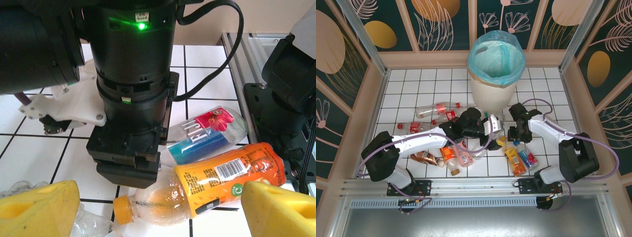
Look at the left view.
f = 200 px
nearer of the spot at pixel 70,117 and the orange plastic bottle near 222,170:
the spot at pixel 70,117
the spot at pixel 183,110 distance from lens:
36.3 centimetres
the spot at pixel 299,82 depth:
21.8 centimetres
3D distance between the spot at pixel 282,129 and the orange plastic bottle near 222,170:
14.2 centimetres
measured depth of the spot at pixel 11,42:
9.1 centimetres
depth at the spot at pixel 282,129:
29.5 centimetres
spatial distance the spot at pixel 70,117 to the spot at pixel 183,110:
22.6 centimetres
